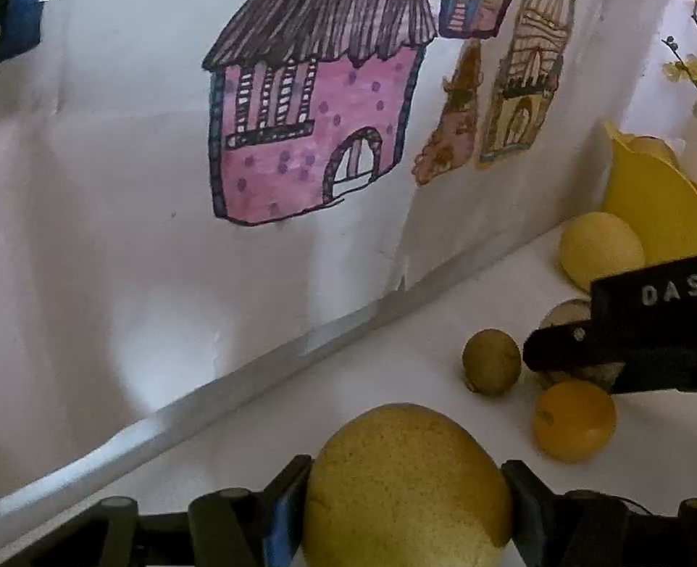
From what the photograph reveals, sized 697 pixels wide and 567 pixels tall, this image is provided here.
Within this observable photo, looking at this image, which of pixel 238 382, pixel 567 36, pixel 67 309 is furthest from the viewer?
pixel 567 36

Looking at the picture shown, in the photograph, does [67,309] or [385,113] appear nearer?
[67,309]

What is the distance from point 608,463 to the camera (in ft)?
0.671

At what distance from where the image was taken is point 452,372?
23.5 cm

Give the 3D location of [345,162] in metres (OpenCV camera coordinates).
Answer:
(-0.001, -0.037, 0.161)

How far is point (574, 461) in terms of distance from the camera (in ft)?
0.638

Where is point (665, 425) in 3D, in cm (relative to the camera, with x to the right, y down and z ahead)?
(16.2, 7.0, 23.5)

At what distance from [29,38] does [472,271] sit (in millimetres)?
271

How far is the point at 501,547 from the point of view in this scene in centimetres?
11.5

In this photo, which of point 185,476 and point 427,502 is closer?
point 427,502

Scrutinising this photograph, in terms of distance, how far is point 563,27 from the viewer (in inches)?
9.52

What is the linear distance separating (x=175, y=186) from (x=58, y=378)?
5.0cm

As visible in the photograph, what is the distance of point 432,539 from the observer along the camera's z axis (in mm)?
107

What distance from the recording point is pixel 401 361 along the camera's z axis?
0.766 ft

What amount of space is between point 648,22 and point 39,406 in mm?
493

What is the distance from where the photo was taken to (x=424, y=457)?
0.120 m

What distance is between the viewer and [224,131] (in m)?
0.123

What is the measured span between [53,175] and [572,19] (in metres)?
0.261

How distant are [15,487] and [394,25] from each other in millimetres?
152

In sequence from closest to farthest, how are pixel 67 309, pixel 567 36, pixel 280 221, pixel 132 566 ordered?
pixel 132 566, pixel 67 309, pixel 280 221, pixel 567 36

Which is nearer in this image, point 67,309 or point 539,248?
point 67,309

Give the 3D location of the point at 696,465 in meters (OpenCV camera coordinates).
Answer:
(0.170, 0.087, 0.213)

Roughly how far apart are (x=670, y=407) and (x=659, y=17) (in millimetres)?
354
